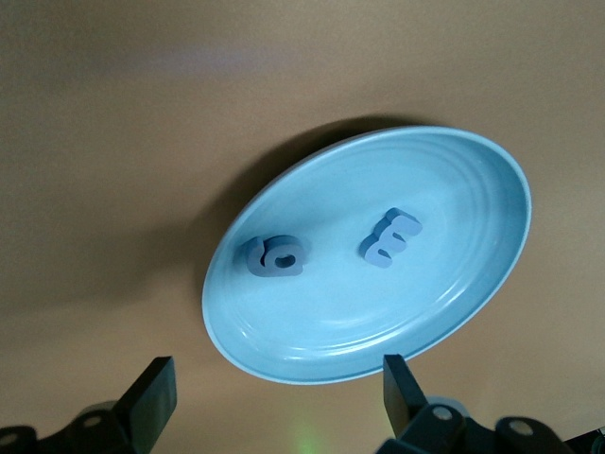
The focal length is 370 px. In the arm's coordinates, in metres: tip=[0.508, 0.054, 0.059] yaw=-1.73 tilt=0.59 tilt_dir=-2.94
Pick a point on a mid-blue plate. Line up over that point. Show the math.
Mid-blue plate: pixel (285, 351)
Going straight down, the gripper lands at: (261, 279)
Gap right in the image ≈ 0.009 m
Gap up in the image ≈ -0.070 m
Image right, in the arm's axes = (cos(yaw), sin(yaw)) = (cos(-1.73), sin(-1.73)) = (-0.159, -0.987)
Image up, in the arm's axes = (-sin(yaw), cos(yaw)) = (0.987, -0.159)
Move = gap right * image right + gap up * image up = 0.009 * (-0.159, -0.987) + (-0.070) * (0.987, -0.159) = (-0.071, 0.002) m
Target = tip + move = (0.508, 0.054) + (-0.071, 0.002) = (0.437, 0.056) m
Length of the move = sqrt((-0.071)^2 + 0.002^2) = 0.071 m
Lined up before moving (within 0.02 m)? 0.071 >= 0.02, so no
